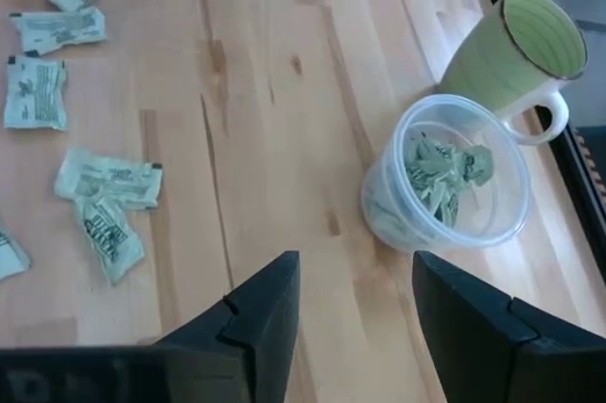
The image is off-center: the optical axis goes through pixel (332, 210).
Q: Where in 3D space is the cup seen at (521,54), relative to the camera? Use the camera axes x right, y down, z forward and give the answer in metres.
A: 0.140, -0.112, 0.275
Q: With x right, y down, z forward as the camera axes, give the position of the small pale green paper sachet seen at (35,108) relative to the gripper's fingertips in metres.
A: -0.198, -0.081, 0.130
